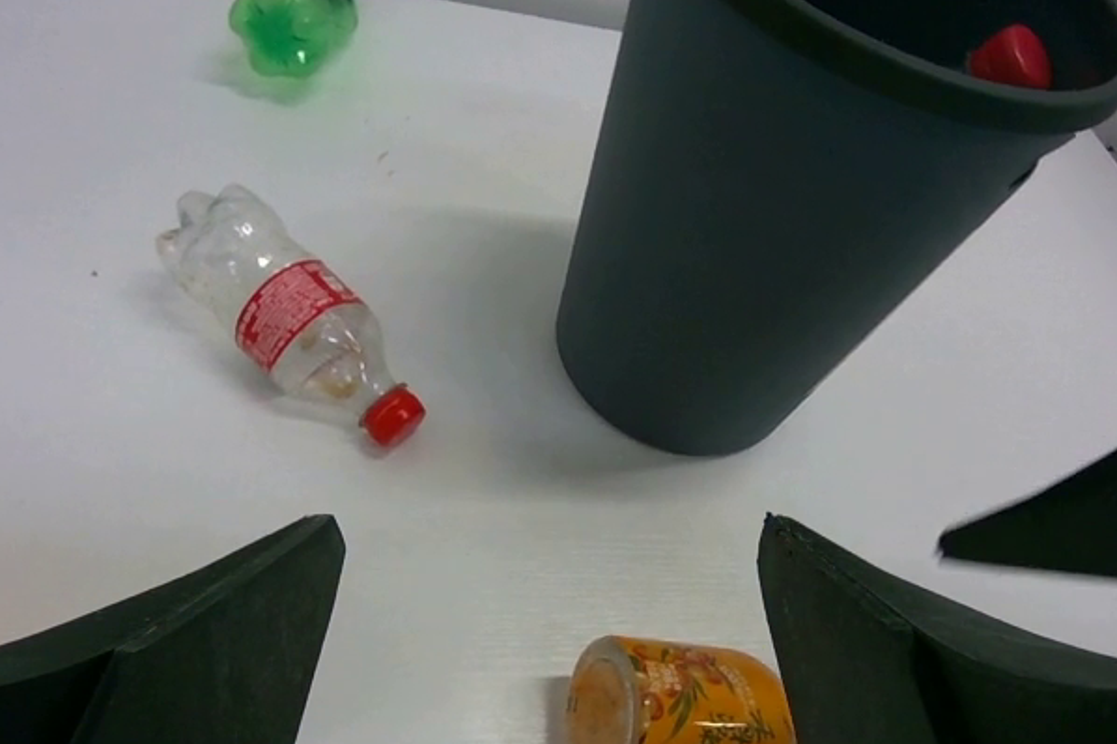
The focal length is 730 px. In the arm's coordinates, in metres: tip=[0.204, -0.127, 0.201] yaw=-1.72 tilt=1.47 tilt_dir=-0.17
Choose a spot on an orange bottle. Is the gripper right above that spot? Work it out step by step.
Orange bottle: pixel (673, 720)
Where the gripper would land: (441, 742)
Gap right in the image ≈ 0.080 m
Gap up in the image ≈ -0.001 m
Image right, in the arm's axes = (cos(yaw), sin(yaw)) = (cos(-1.72), sin(-1.72)) = (-0.149, -0.989)
Image up, in the arm's axes = (-sin(yaw), cos(yaw)) = (0.989, -0.149)
Move = gap right * image right + gap up * image up = 0.080 * (-0.149, -0.989) + (-0.001) * (0.989, -0.149) = (-0.013, -0.079) m
Target = tip + move = (0.204, -0.127) + (-0.013, -0.079) = (0.191, -0.206) m
Length of the move = sqrt((-0.013)^2 + (-0.079)^2) = 0.080 m
Lined up (within 0.02 m)? 0.080 >= 0.02, so no
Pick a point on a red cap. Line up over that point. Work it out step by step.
Red cap: pixel (1013, 57)
Where the gripper would land: (441, 742)
Gap right in the image ≈ 0.176 m
Gap up in the image ≈ 0.211 m
Image right, in the arm's axes = (cos(yaw), sin(yaw)) = (cos(-1.72), sin(-1.72)) = (-0.149, -0.989)
Image up, in the arm's axes = (-sin(yaw), cos(yaw)) = (0.989, -0.149)
Move = gap right * image right + gap up * image up = 0.176 * (-0.149, -0.989) + 0.211 * (0.989, -0.149) = (0.182, -0.206) m
Target = tip + move = (0.204, -0.127) + (0.182, -0.206) = (0.386, -0.333) m
Length of the move = sqrt(0.182^2 + (-0.206)^2) = 0.275 m
Already lined up (within 0.02 m)? 0.275 >= 0.02, so no
